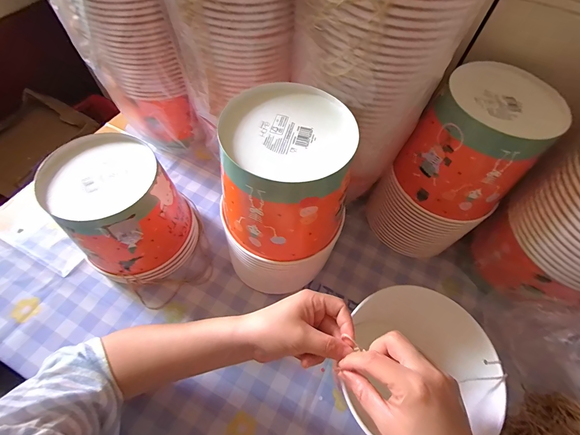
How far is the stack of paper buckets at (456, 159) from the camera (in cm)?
40.3
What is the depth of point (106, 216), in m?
0.335
